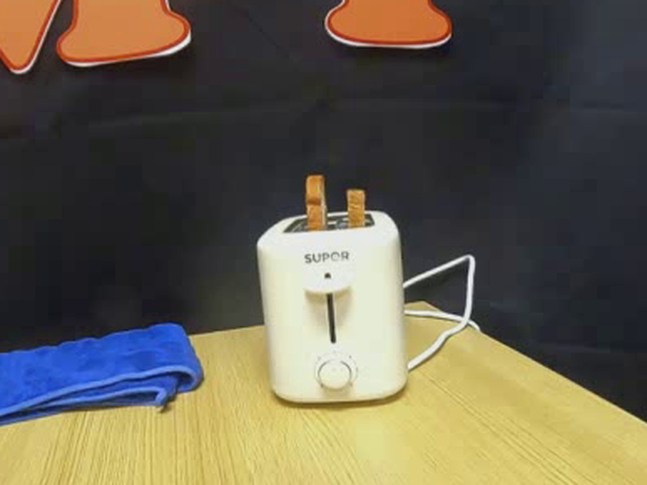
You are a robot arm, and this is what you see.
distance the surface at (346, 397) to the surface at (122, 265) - 0.365 meters
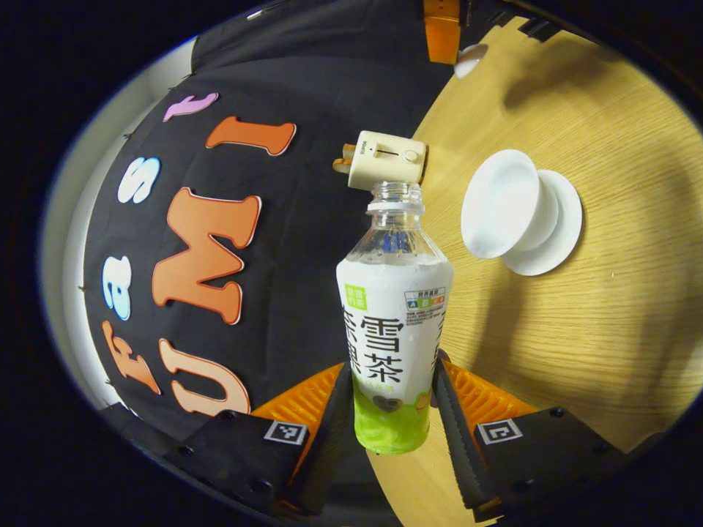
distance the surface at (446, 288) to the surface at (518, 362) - 0.134 meters
